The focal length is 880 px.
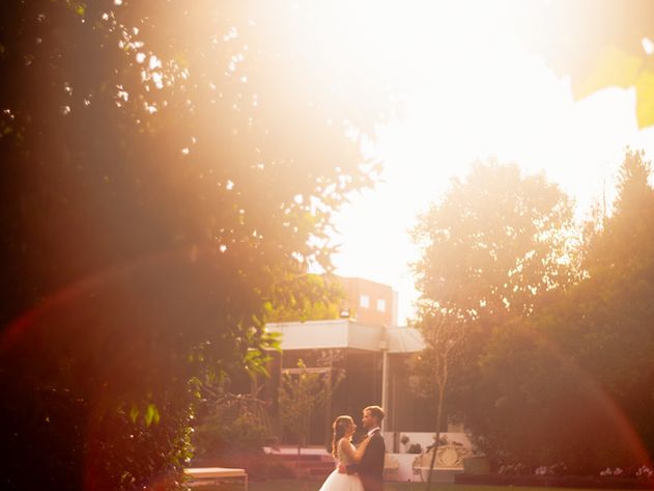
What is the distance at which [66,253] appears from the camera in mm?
5918

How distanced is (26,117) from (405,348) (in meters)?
34.5

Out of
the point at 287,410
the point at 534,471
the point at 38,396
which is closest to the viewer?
the point at 38,396

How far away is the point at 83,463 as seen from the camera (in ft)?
29.5

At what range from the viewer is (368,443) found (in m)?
11.9

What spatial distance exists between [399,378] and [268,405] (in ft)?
21.1

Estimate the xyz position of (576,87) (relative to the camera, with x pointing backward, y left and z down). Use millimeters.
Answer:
(-2065, -595, -375)

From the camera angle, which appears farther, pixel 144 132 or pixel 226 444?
pixel 226 444

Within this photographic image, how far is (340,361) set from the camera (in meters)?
41.8

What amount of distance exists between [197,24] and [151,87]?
655 millimetres

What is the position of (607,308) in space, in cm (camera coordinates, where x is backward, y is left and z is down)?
(-2703, -874, 197)

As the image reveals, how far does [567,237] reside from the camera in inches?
1453

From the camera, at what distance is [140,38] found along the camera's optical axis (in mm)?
6991

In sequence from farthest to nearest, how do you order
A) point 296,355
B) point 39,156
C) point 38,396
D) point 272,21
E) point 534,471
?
point 296,355, point 534,471, point 38,396, point 272,21, point 39,156

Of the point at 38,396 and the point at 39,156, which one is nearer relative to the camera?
the point at 39,156

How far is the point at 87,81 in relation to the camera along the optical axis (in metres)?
6.30

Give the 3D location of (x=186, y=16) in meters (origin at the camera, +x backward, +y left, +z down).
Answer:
(-6.88, 1.10, -1.79)

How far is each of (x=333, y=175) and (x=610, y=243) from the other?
2271 cm

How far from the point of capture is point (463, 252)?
1437 inches

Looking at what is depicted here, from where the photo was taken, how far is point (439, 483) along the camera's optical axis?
104ft

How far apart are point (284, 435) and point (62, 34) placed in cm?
3726

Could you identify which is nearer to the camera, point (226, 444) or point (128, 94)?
point (128, 94)

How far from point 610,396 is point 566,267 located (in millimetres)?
8756
